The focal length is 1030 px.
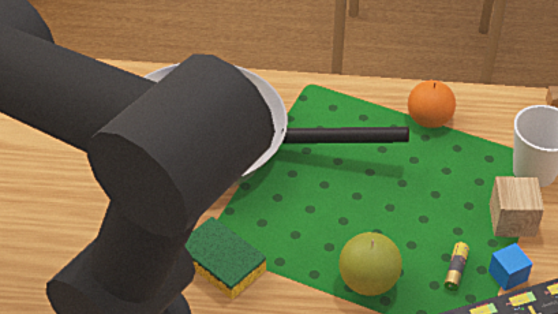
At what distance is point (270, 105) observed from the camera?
4.777 ft

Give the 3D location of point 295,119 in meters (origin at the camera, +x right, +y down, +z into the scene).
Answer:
(0.024, -0.054, 1.478)

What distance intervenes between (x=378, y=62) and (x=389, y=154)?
144.3 cm

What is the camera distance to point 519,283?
127.7cm

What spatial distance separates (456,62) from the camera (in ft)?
9.342

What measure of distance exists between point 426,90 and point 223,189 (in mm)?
623

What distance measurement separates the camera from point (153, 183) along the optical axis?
838 mm

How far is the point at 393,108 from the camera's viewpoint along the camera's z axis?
4.905 ft

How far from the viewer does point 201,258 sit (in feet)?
4.176

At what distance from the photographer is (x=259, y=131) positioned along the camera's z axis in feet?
2.899

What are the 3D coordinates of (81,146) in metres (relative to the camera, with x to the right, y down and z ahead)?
(-0.178, -0.009, 0.939)

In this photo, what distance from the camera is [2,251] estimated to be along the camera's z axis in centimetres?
131.5
